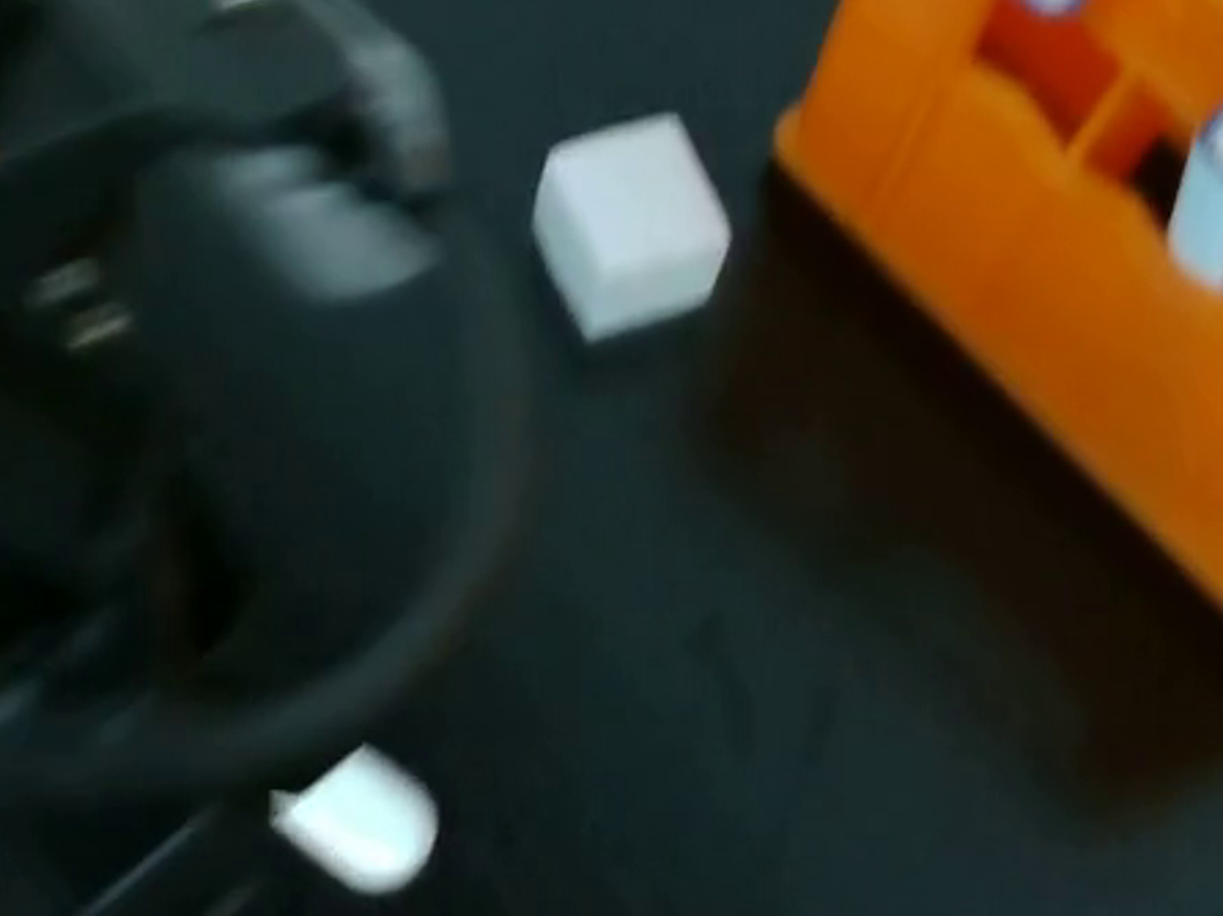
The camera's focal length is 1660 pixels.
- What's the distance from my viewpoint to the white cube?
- 38.3 centimeters
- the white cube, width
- 4.5 centimeters
